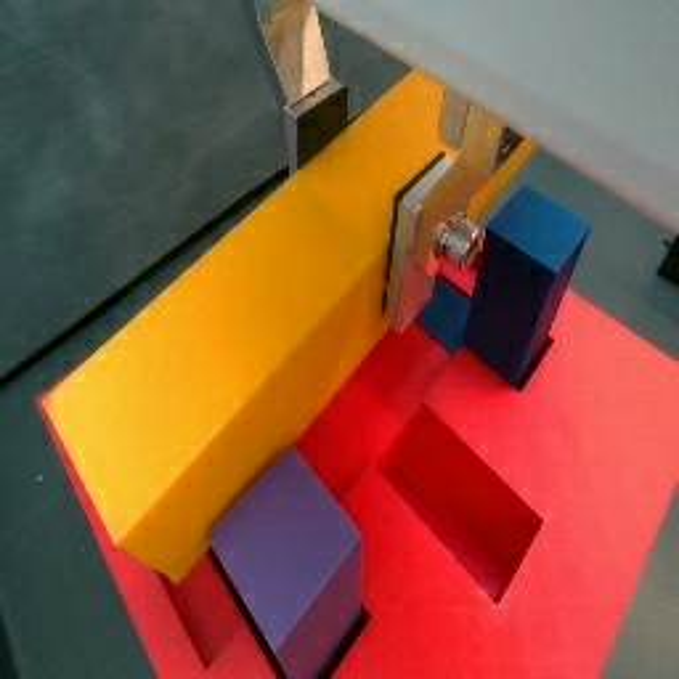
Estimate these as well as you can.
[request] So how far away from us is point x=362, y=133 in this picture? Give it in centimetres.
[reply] 14.0 cm
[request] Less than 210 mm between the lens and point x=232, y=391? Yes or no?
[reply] yes
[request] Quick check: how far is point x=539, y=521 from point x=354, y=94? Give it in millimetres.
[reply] 347 mm
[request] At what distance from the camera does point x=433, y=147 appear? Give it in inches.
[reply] 5.4 in
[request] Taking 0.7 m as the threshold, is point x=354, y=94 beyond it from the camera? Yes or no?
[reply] no
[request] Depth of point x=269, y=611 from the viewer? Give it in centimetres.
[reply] 9.9 cm
